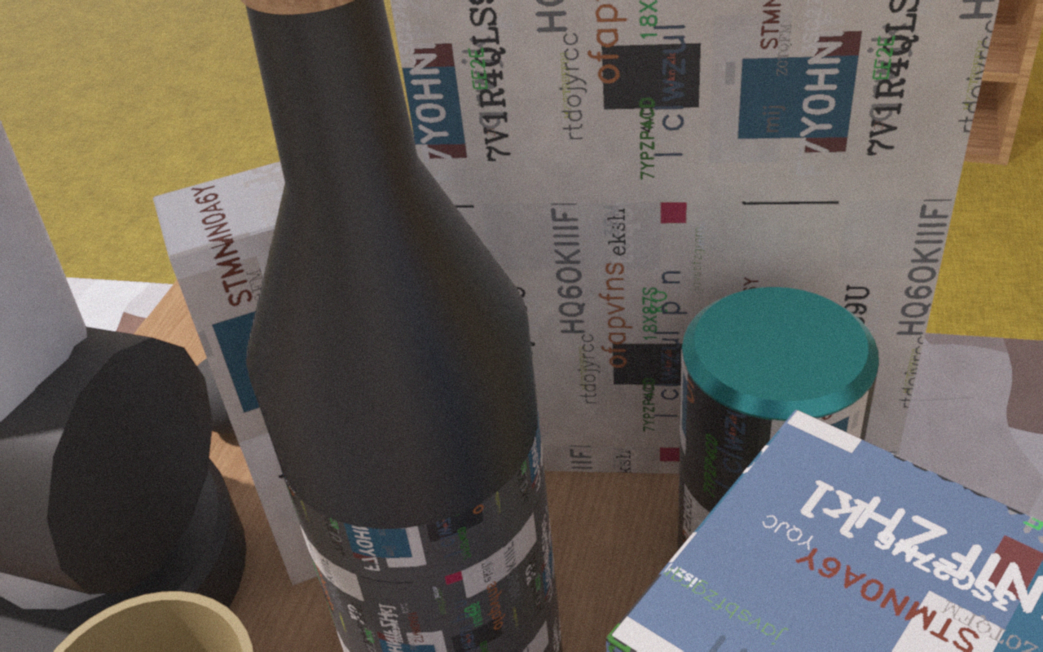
Input: Quick one: depth of the spot at <957, 55>?
Output: 338mm
Input: how far is it the spot at <481, 160> to the spot at <532, 532>
Output: 137mm
Input: Compare the spot at <481, 160> with the spot at <882, 11>: which one is closer to the camera?
Output: The spot at <882, 11>
Input: What distance separates the spot at <349, 602> from the camera?
Output: 317mm
Input: What distance separates the spot at <532, 532> from the camera?
Output: 318mm
Input: how far the spot at <395, 358> from the spot at <957, 442>
Output: 327mm
Input: Compute the depth of the spot at <395, 358> in camera coordinates.
Output: 254mm
